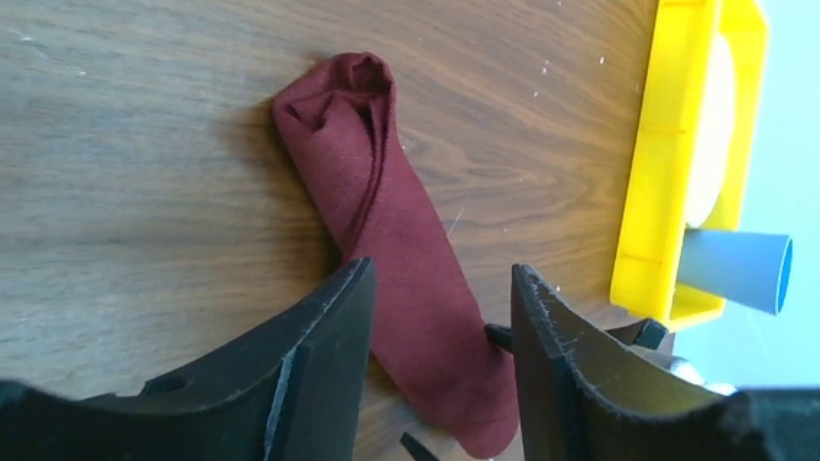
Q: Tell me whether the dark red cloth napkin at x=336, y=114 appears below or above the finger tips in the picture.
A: above
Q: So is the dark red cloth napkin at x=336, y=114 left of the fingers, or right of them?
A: left
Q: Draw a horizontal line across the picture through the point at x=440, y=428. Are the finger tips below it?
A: no
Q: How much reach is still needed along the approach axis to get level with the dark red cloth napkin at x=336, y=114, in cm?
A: 9.3 centimeters
